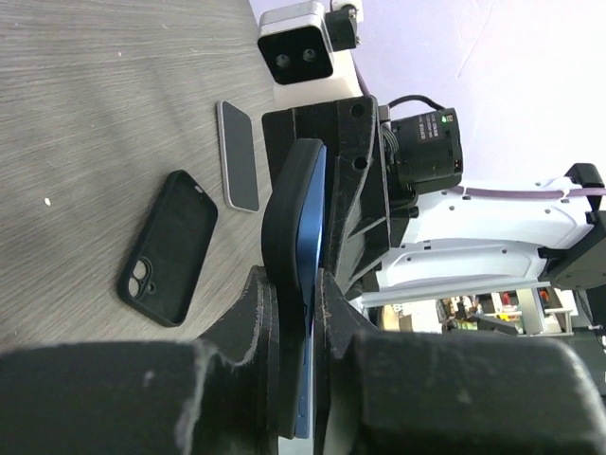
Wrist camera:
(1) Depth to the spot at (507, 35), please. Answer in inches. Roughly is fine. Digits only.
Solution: 23
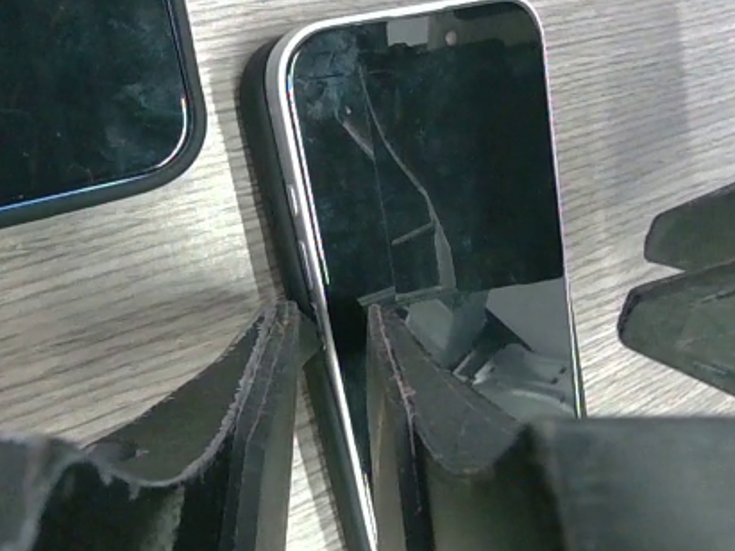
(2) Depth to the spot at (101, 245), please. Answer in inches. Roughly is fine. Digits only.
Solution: 5
